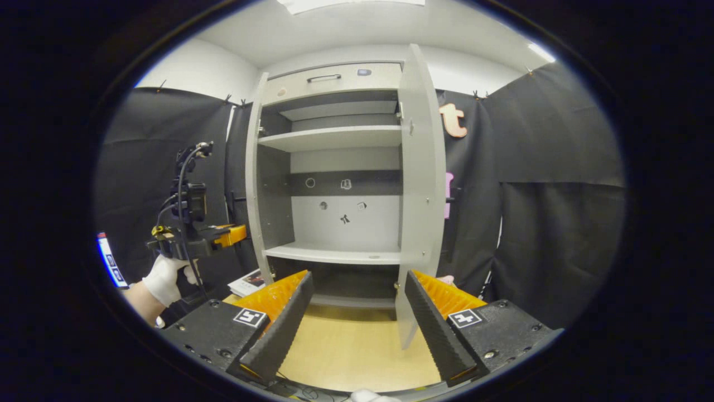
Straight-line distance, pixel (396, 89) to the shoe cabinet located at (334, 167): 0.488 m.
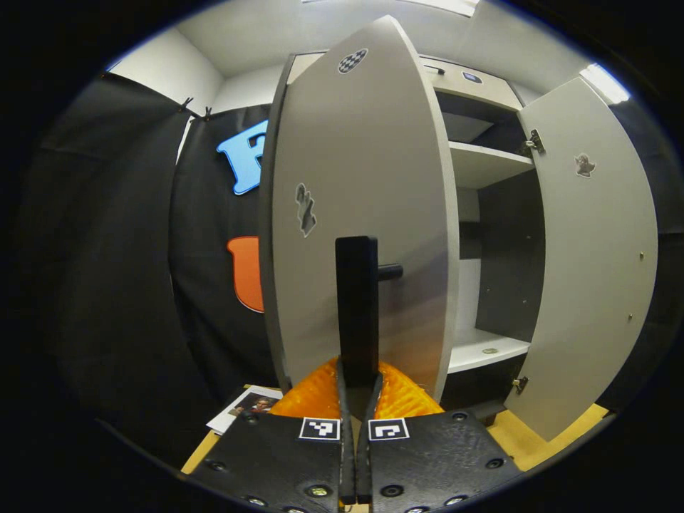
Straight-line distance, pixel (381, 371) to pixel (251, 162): 0.600 m.
